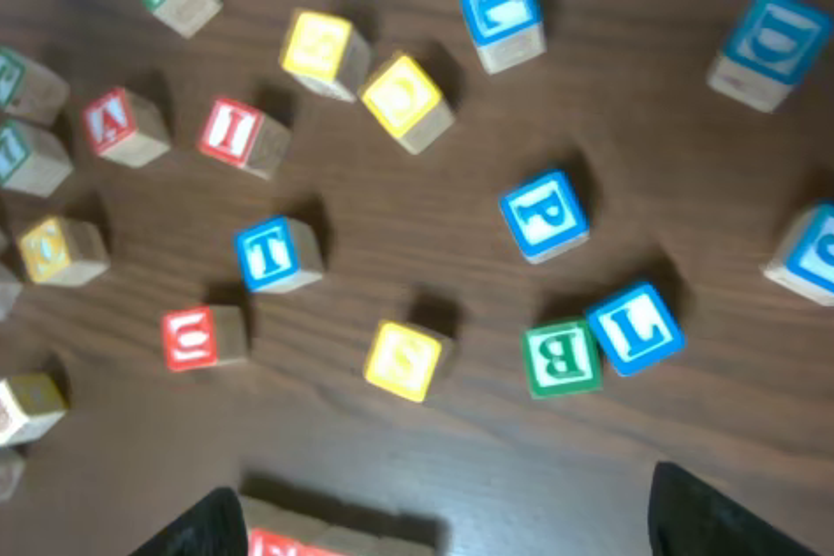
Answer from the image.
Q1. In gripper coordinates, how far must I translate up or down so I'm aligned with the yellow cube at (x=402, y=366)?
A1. 6.2 centimeters down.

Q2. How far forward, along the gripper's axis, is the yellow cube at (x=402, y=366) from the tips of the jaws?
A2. About 16.1 centimeters.

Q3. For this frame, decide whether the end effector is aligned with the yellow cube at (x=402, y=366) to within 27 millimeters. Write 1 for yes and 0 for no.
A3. 0

